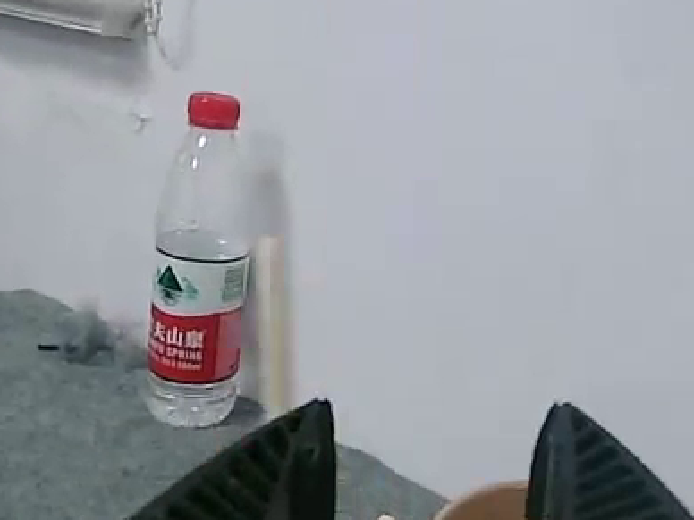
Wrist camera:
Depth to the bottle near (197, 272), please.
0.552 meters, roughly.
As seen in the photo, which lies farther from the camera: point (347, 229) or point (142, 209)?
Probably point (142, 209).
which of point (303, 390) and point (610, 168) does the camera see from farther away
It's point (303, 390).
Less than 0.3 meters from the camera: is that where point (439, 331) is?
nope
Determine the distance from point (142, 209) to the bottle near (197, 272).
My estimate is 0.155 meters.
